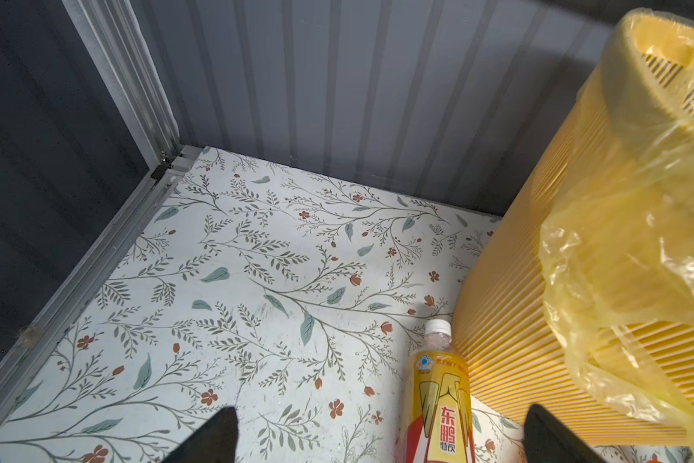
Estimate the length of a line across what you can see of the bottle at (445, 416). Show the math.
Physical span ≈ 6.6 cm
Endpoints: (401, 416), (471, 416)
Span in the image = 471 - 401 = 70 px
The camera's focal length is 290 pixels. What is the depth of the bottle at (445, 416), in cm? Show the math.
Distance = focal length × physical span / span in the image = 290 × 6.6 / 70 = 27.3 cm
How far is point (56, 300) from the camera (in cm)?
35.3
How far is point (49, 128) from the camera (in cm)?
31.8
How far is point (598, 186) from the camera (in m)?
0.134
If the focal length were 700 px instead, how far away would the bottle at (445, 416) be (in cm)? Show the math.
Distance = focal length × physical span / span in the image = 700 × 6.6 / 70 = 66.0 cm
